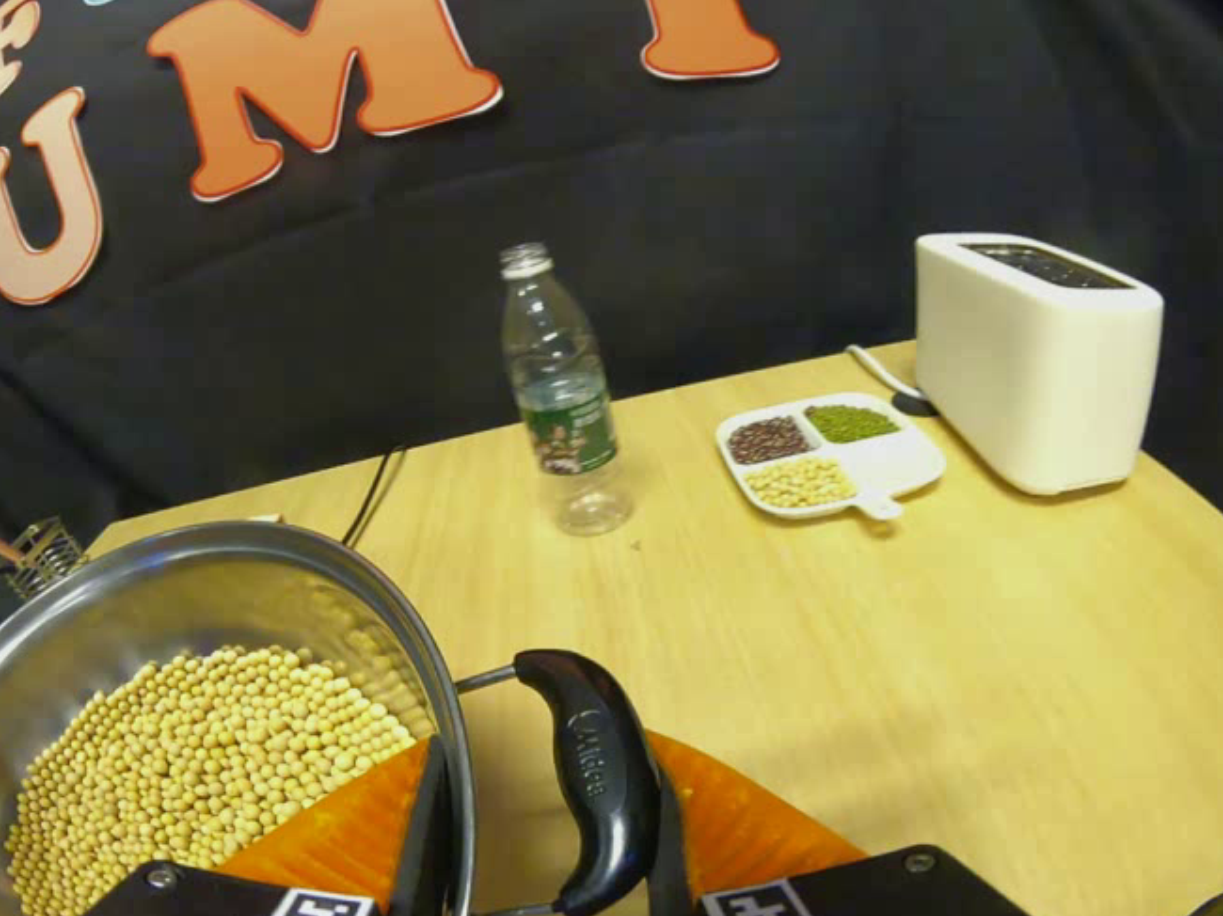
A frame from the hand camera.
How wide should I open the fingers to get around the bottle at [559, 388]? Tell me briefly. The bottle at [559, 388]: about 0.059 m.
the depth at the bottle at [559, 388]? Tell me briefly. Roughly 0.370 m.
